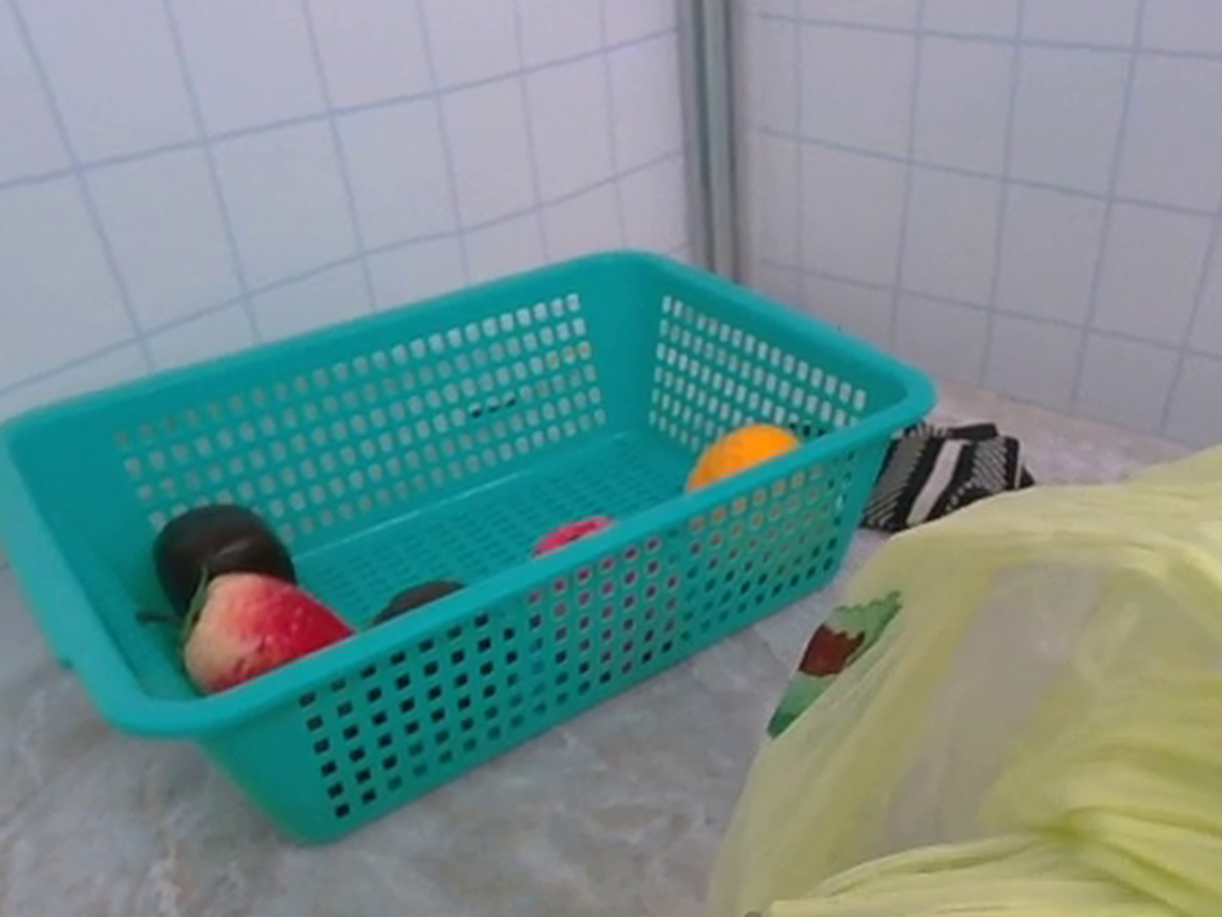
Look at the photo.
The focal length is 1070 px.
Input: To centre the reddish fruit @ column 257, row 623 in view, should the wrist camera pan left or right?
Output: left
Input: Hit the teal basket @ column 413, row 443 from its left side, as seen in the image: would it move toward the picture's middle?
Output: yes
Input: As a diptych made by cutting this image in two, which panel shows the part of the teal basket @ column 413, row 443, left or right?
Output: left
Input: To blur out the reddish fruit @ column 257, row 623 for privacy, which half of the image can stay sharp, left or right?
Output: right
